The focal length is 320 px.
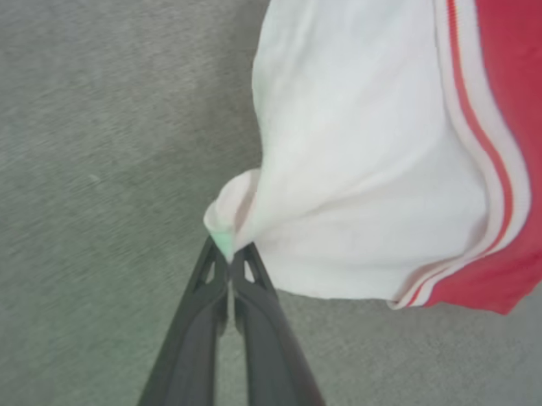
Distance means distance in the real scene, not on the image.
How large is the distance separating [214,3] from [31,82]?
8.7 cm

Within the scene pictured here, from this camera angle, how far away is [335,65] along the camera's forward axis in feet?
0.416

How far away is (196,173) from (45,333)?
0.297 ft

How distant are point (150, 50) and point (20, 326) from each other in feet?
0.420

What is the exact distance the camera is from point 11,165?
0.116 m

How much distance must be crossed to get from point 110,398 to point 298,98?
14.6cm

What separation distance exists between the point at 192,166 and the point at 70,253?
0.203ft

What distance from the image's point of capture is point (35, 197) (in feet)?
0.387

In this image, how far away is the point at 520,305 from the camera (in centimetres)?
19.2

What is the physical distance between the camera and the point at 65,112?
121mm

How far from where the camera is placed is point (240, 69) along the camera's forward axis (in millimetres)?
140

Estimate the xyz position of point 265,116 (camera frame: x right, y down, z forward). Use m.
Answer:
(-0.002, -0.033, 0.119)

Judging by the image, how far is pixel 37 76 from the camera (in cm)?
11.9

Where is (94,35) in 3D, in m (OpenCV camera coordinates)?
(-0.076, -0.073, 0.124)

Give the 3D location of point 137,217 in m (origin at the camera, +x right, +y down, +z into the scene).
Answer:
(-0.056, 0.006, 0.128)

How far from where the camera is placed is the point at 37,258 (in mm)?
118

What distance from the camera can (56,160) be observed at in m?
0.120

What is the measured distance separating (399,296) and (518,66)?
135mm
